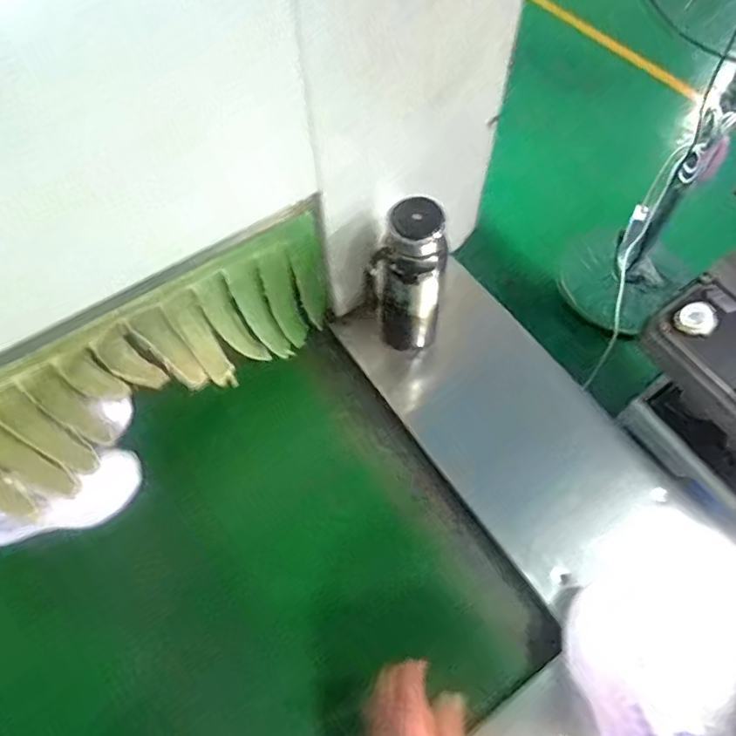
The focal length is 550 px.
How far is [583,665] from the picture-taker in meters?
0.608

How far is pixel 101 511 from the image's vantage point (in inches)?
28.26

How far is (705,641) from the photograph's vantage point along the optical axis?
2.019 feet

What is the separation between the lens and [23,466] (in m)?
0.638

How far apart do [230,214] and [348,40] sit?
0.204 m

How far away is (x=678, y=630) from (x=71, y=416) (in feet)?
2.467

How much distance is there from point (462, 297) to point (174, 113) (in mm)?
654

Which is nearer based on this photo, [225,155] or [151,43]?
[151,43]

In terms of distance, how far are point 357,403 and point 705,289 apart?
0.460 m

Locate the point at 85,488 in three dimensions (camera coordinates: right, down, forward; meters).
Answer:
(-0.356, 0.152, 0.699)

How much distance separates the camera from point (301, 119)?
541mm

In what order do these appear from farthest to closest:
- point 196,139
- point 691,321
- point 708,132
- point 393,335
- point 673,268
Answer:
point 673,268 > point 708,132 > point 393,335 > point 691,321 > point 196,139

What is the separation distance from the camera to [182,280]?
0.618m

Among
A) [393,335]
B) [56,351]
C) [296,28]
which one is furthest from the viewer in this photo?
[393,335]

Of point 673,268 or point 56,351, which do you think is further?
point 673,268

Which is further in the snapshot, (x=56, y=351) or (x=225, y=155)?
(x=56, y=351)

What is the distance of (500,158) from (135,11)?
1.508 metres

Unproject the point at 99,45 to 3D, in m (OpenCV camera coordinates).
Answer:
(-0.192, -0.231, 0.397)

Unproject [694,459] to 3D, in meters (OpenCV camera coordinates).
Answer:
(0.481, 0.134, 0.815)

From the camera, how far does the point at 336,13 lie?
0.474m

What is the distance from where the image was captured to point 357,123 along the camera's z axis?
60.0 centimetres

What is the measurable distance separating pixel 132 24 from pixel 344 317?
1.664 feet

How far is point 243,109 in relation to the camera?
0.506m
